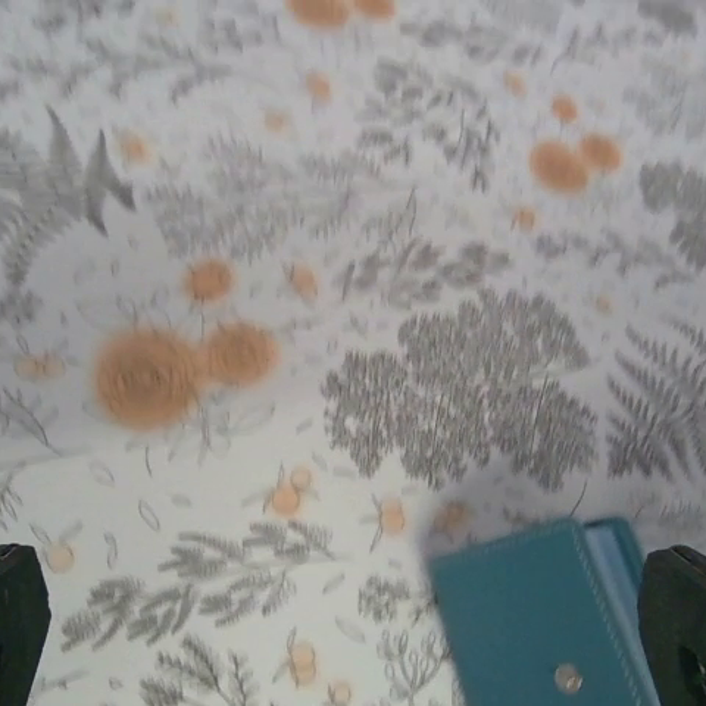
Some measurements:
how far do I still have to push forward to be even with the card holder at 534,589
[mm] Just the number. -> 101
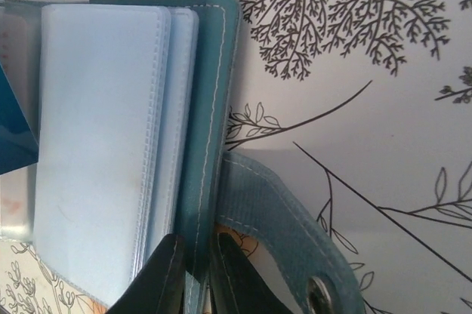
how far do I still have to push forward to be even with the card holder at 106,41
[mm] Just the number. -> 26
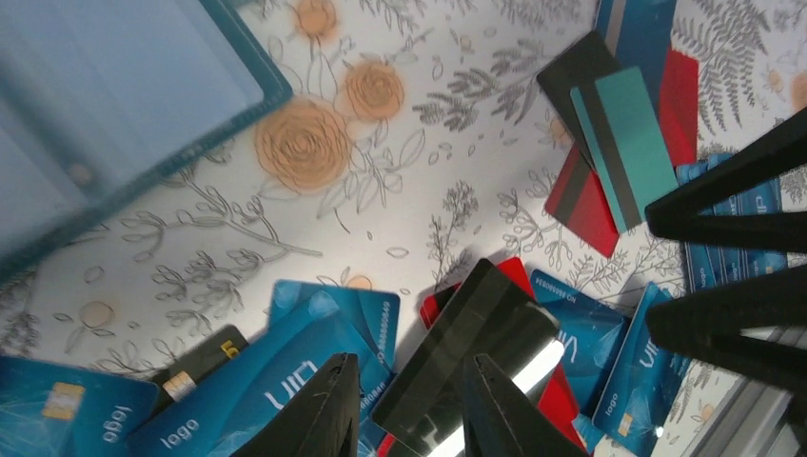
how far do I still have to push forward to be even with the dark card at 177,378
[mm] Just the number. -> 39
